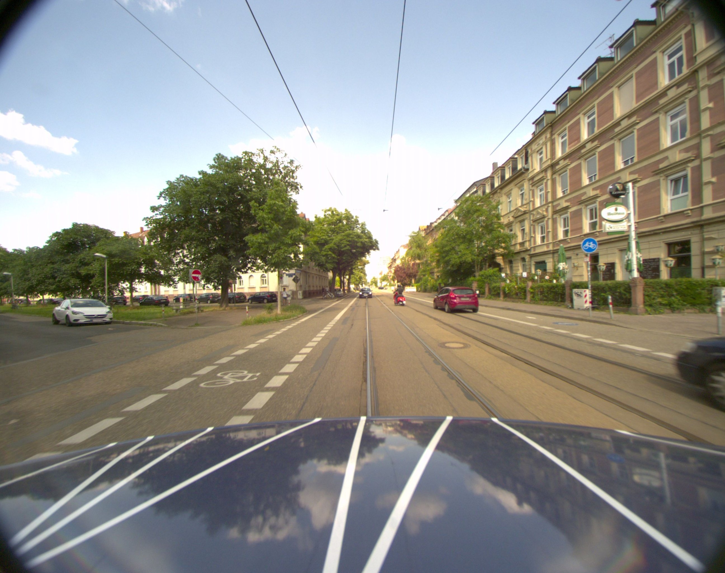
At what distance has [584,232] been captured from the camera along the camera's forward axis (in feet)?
64.9

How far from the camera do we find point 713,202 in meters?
12.3

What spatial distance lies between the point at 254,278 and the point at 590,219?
124 feet

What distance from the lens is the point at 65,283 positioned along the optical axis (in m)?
24.3

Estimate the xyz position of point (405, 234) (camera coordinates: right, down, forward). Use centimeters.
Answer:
(596, -798, 3670)

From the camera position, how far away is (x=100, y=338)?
10.2 metres

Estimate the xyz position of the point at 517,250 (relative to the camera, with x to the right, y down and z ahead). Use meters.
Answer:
(17.01, -4.30, 28.20)

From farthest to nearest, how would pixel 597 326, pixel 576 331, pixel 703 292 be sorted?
pixel 703 292 > pixel 597 326 > pixel 576 331

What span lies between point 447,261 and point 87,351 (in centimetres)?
2937

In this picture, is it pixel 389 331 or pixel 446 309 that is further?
pixel 446 309

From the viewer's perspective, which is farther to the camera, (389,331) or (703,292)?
(703,292)

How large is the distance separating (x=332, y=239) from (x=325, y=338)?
1151 inches

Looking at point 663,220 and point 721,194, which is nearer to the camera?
point 721,194

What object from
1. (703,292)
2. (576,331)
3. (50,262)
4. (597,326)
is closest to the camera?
(576,331)

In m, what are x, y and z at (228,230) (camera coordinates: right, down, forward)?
(-10.06, -4.34, 18.85)

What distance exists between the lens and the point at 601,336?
7382mm

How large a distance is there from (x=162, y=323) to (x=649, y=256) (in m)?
28.6

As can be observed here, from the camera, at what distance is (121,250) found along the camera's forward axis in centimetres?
2146

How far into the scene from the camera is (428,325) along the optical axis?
10026 millimetres

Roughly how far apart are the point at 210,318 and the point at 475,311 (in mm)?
15225

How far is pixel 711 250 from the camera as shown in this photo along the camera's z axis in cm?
1235

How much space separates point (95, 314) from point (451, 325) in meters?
18.5

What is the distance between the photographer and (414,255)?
5543 cm
